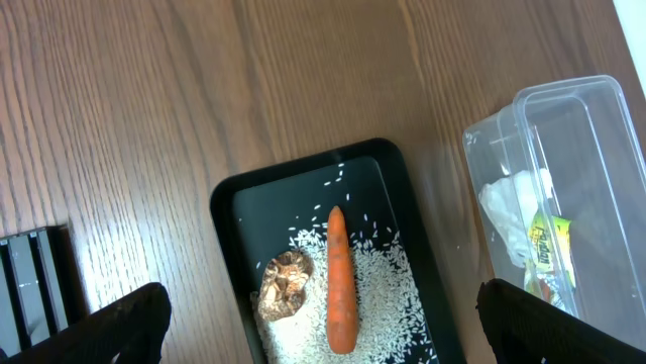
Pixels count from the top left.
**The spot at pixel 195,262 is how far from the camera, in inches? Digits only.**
12.0

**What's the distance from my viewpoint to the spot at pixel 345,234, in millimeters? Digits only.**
330

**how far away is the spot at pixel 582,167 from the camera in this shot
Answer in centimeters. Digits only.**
36.7

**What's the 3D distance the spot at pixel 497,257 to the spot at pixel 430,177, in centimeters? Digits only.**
11.8

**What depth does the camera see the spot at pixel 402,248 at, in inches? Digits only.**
13.8

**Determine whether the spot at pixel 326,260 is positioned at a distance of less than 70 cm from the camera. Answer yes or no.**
Yes

